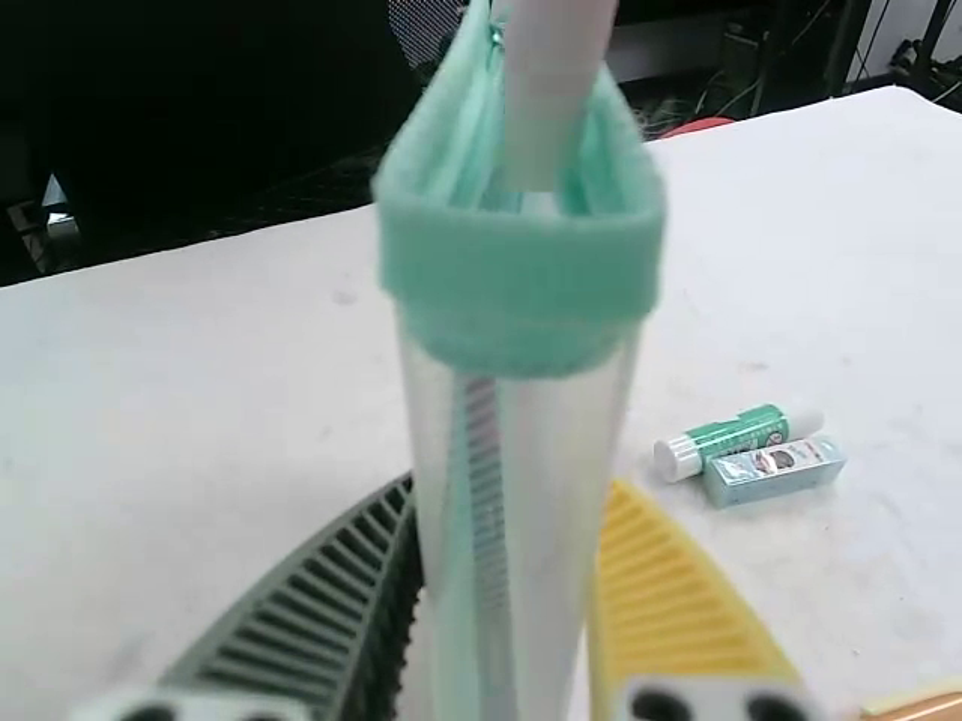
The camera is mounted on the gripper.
- measured distance the green glue stick seen at (762, 427) to the small teal box seen at (783, 469) (cm): 2.2
- grip width for the small teal box seen at (783, 469) (cm): 2.1
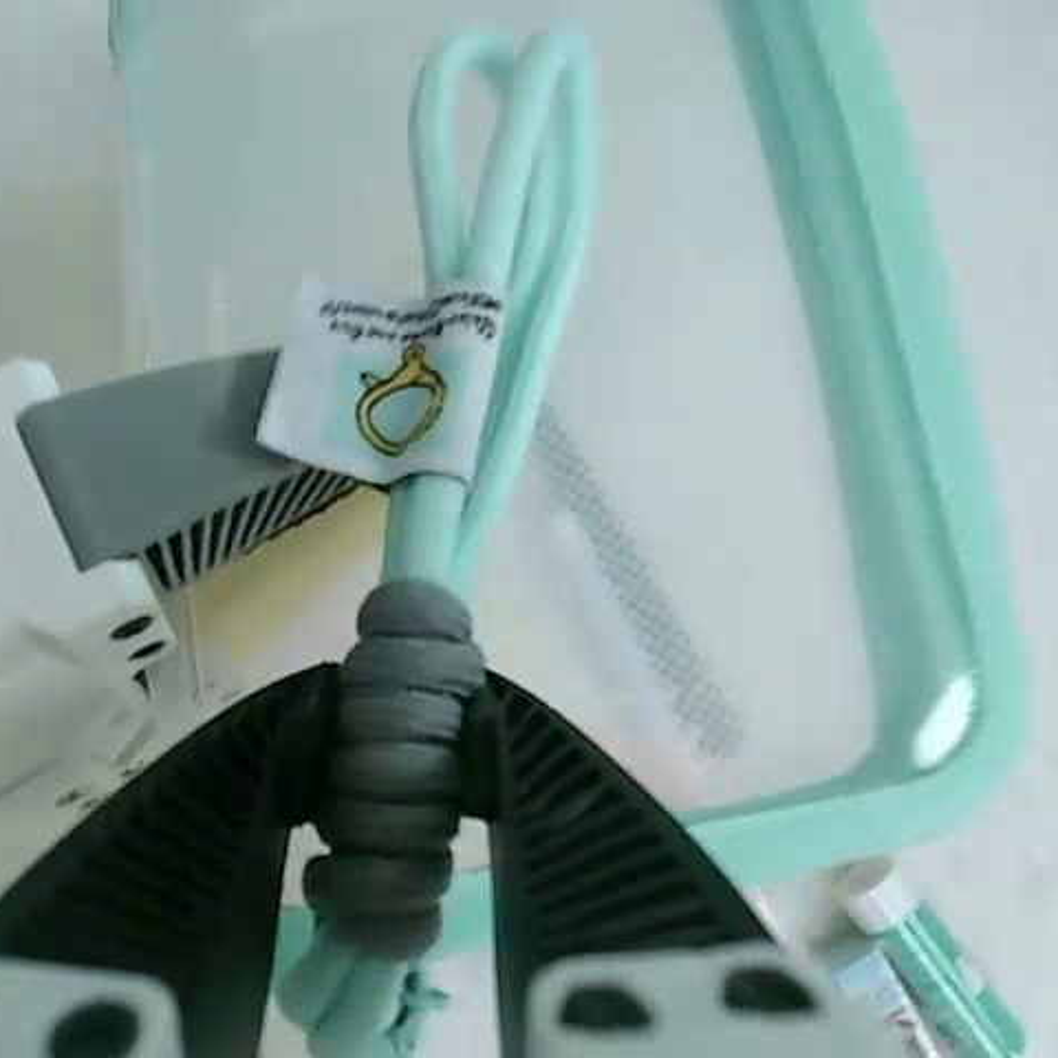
- grip width for the small label seen at (380, 386) (cm): 3.2
